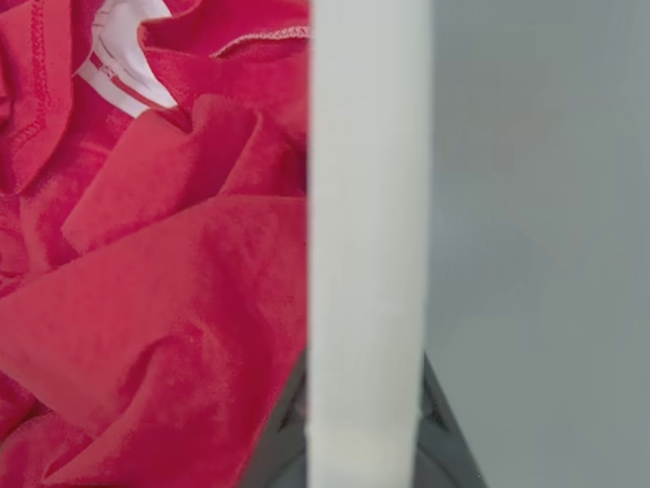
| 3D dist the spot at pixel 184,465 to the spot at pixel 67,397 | 0.036 m |
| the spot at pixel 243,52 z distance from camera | 0.172 m |
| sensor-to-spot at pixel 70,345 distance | 0.142 m |
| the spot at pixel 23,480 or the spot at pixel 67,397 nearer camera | The spot at pixel 67,397 |
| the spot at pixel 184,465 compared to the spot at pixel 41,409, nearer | The spot at pixel 184,465 |
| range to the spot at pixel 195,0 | 0.168 m |
